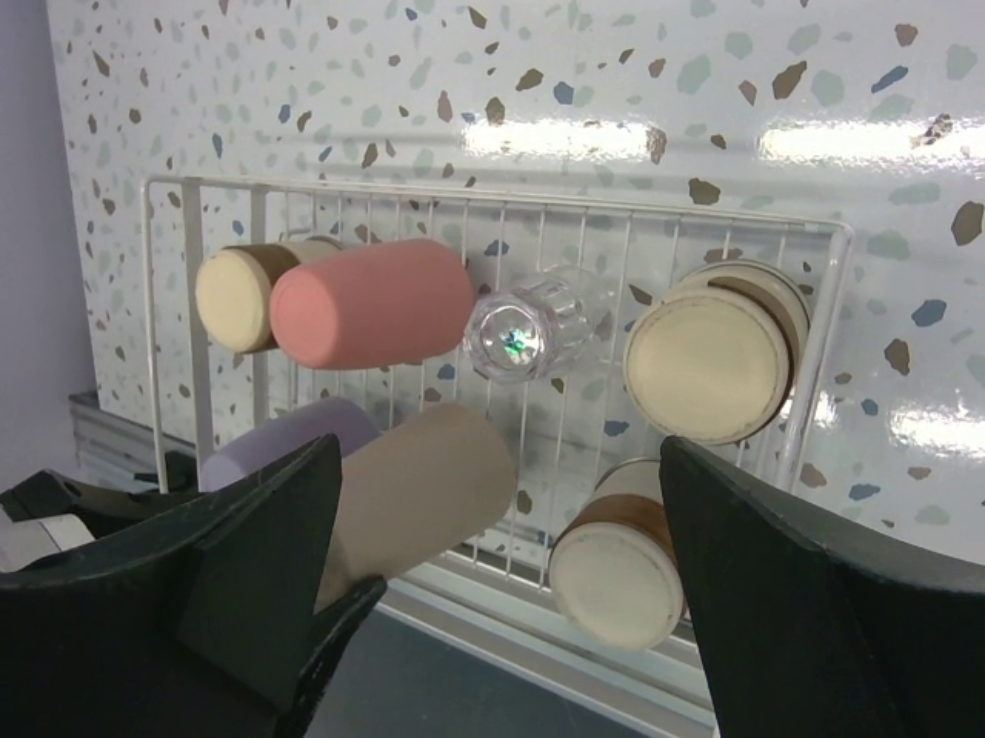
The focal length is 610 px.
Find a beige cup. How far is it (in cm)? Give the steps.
Pixel: (433, 483)
Endpoints: (366, 446), (428, 559)
Apparent size = sqrt((428 - 366)^2 + (559 - 446)^2) = 129 px
Physical size: about 6.9 cm
Depth = focal length * physical size / apparent size = 610 * 6.9 / 129 = 32.6 cm
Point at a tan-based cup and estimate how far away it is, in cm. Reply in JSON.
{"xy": [617, 588], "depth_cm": 27.9}
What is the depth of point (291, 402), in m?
0.55
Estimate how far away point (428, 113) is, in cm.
42.3
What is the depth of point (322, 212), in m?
0.49
